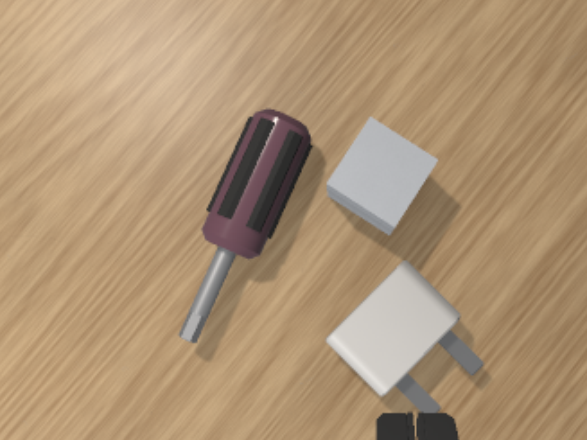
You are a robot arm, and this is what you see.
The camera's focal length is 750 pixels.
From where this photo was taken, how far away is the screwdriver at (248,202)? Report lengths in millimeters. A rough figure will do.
Looks like 263 millimetres.
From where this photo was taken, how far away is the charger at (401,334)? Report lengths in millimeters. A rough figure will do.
Looks like 257 millimetres.
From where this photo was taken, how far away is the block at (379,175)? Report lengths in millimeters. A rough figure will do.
Looks like 257 millimetres.
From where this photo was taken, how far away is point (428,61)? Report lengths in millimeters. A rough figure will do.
Looks like 289 millimetres.
